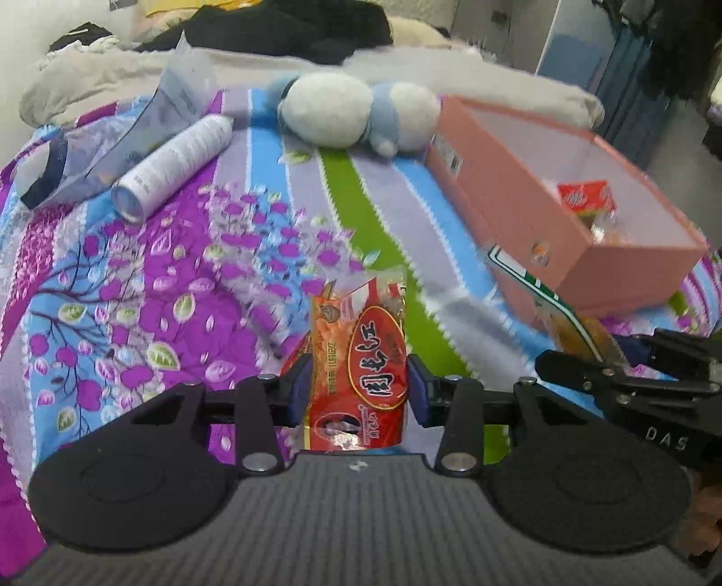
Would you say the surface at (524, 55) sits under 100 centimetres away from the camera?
Nope.

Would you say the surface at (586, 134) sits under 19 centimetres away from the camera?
Nope.

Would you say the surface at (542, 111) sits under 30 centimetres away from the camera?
Nope.

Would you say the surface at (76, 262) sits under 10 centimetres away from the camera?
Nope.

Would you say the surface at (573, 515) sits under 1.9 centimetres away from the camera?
Nope.

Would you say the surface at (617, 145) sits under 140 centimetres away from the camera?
Nope.

